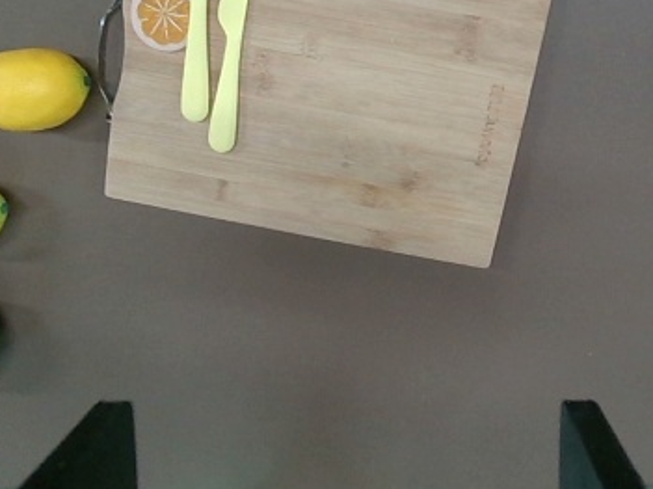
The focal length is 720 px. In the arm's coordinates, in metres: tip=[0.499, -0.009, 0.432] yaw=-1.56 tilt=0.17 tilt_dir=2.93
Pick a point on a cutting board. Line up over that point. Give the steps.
Cutting board: at (386, 66)
Where the gripper would land: (401, 87)
Error right in the image ~ -0.012 m
Error up in the image ~ 0.017 m
Image right, in the arm's axes = (cos(yaw), sin(yaw)) = (cos(-1.56), sin(-1.56)) = (0.011, -1.000)
Image up, in the arm's axes = (-sin(yaw), cos(yaw)) = (1.000, 0.011)
Move = error right * image right + error up * image up = -0.012 * (0.011, -1.000) + 0.017 * (1.000, 0.011) = (0.017, 0.012) m
Goal = tip + move = (0.499, -0.009) + (0.017, 0.012) = (0.516, 0.003) m
Distance to move = sqrt(0.017**2 + 0.012**2) = 0.021 m
Lined up before moving (within 0.02 m)? 0.021 >= 0.02, so no
